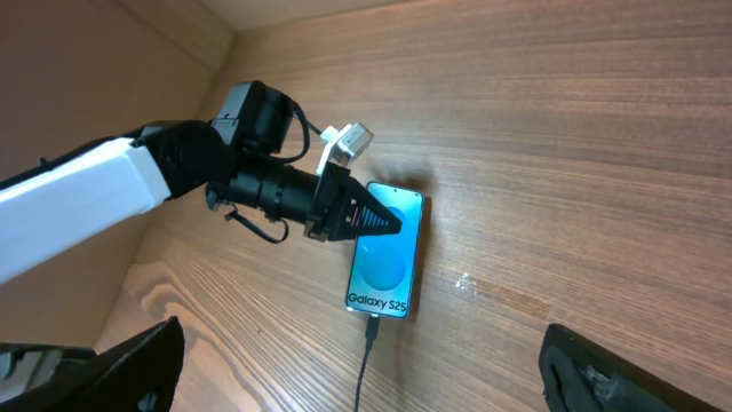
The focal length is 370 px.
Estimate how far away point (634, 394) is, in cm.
6.4
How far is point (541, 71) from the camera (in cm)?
41.4
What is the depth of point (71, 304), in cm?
74.7
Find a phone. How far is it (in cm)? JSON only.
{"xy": [384, 256], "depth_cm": 39.8}
